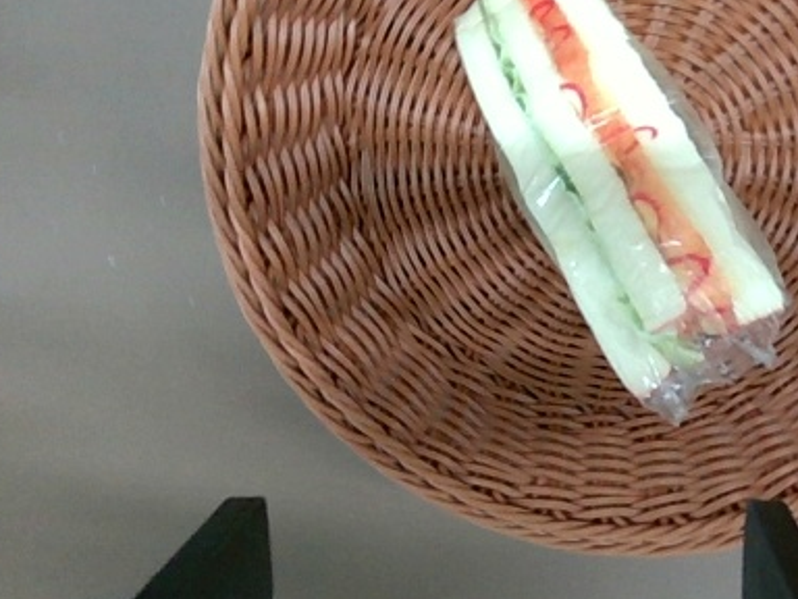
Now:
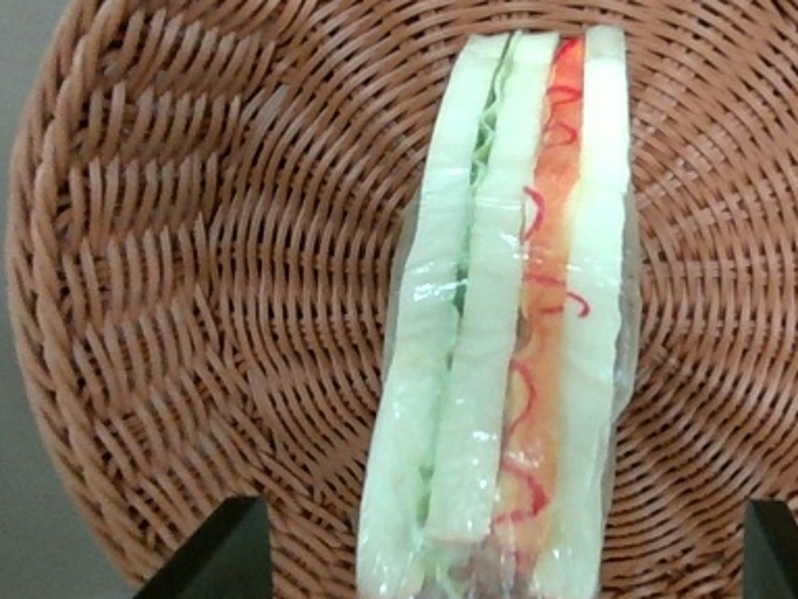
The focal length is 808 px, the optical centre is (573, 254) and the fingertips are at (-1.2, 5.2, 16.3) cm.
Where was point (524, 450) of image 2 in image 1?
[673, 239]
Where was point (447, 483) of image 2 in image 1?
[637, 290]
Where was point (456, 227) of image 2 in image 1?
[534, 144]
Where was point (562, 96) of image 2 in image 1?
[542, 10]
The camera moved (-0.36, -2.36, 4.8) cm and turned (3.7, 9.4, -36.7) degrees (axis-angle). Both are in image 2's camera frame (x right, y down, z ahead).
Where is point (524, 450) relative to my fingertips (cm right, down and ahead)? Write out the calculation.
In image 1: (673, 239)
Lens distortion: small
Without the rotation = (673, 239) rotated by (-3.7, -9.4, 36.7) degrees = (522, 309)
Disparity in y = 309 - 450 = -141 px
Pixels from centre = 309 - 254 = 55 px
Depth = (focal length · move down - pixels from centre · move ahead) / disparity = (808 · (-2.36) - 55 · 4.8) / (-141) = (-1906.88 - 264) / (-141) = -2170.88 / (-141) = 15.4 cm
Right of the camera = (x - centre x) · depth / focal length = (524 - 573) · 15.4 / 808 = -0.9 cm
Down from the camera = (y - centre y) · depth / focal length = (450 - 254) · 15.4 / 808 = 3.7 cm
From the fingertips = (right, down, depth) - fingertips = (-0.9, 3.7, 15.4) - (-1.2, 5.2, 16.3) = (0.3, -1.5, -0.9) cm
Is that point where the fingertips would close? maybe
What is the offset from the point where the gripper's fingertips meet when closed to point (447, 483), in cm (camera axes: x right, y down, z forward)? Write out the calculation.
In image 1: (637, 290)
Lens distortion: small
Without the rotation = (637, 290) rotated by (-3.7, -9.4, 36.7) degrees = (462, 329)
Disparity in y = 329 - 483 = -154 px
Pixels from centre = 329 - 254 = 75 px
Depth = (focal length · move down - pixels from centre · move ahead) / disparity = (808 · (-2.36) - 75 · 4.8) / (-154) = (-1906.88 - 360) / (-154) = -2266.88 / (-154) = 14.7 cm
Right of the camera = (x - centre x) · depth / focal length = (447 - 573) · 14.7 / 808 = -2.3 cm
Down from the camera = (y - centre y) · depth / focal length = (483 - 254) · 14.7 / 808 = 4.2 cm
From the fingertips = (right, down, depth) - fingertips = (-2.3, 4.2, 14.7) - (-1.2, 5.2, 16.3) = (-1.1, -1.0, -1.6) cm
Is that point where the fingertips would close? maybe
